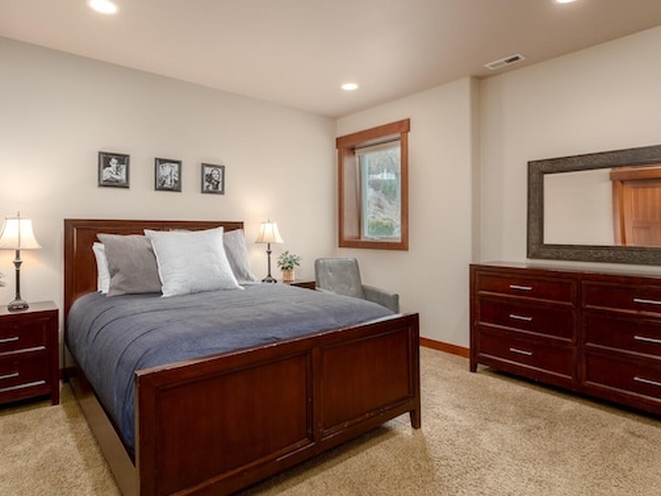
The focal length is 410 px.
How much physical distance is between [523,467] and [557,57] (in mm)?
3053

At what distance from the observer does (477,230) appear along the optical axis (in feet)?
12.9

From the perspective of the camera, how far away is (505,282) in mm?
3325

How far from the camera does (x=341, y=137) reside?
4983 mm

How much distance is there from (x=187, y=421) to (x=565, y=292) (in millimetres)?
2643

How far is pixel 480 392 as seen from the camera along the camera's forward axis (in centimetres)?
309

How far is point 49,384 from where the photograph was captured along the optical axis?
262 centimetres

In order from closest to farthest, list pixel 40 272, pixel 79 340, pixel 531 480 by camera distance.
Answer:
pixel 531 480
pixel 79 340
pixel 40 272

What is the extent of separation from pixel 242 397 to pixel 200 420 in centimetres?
20

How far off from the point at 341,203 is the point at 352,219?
0.83ft

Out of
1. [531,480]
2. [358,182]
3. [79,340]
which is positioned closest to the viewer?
[531,480]

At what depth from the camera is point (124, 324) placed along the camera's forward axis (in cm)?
200

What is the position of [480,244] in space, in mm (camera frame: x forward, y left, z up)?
(3951, -1397, 45)

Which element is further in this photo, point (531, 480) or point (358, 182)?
point (358, 182)

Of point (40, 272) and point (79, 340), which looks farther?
point (40, 272)

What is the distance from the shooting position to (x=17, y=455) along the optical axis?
206 centimetres

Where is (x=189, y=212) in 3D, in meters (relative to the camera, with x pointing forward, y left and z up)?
(3.78, 1.35, 0.34)

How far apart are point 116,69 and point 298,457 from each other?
327 cm

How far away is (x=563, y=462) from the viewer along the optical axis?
220cm

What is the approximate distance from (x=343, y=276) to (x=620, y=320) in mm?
2368

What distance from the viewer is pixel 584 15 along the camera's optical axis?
8.83 feet

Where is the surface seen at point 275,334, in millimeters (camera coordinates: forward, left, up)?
(1945, 268, -410)

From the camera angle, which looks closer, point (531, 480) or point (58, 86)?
point (531, 480)
